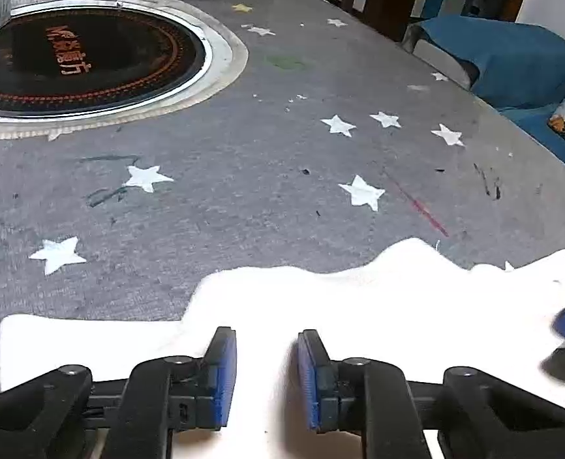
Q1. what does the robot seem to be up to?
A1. probably handling a white cloth

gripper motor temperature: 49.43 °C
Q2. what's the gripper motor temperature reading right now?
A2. 49.43 °C

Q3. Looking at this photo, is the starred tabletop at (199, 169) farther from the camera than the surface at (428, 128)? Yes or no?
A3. No

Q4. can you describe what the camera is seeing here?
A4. a two-fingered black gripper with blue pads is held over a white cloth lying on a grey surface dotted with white stars. a round dark panel with a pale rim is set into the surface at the upper left. some teal fabric shows at the upper right.

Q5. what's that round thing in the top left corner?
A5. it's a dark circular panel with reddish markings and a pale rim.

